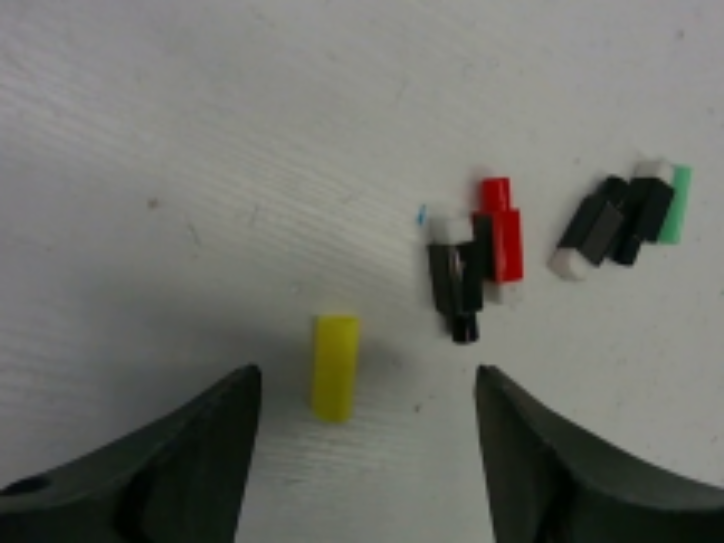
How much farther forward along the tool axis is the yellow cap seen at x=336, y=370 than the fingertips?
0.7 centimeters.
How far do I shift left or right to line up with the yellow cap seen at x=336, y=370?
Left by 1.2 centimeters.
